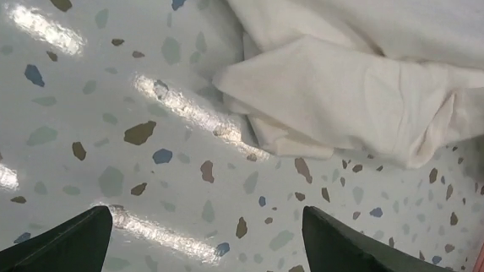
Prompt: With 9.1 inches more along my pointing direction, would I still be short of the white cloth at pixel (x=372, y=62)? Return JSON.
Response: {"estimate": false}

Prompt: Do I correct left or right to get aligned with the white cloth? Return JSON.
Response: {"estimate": "right"}

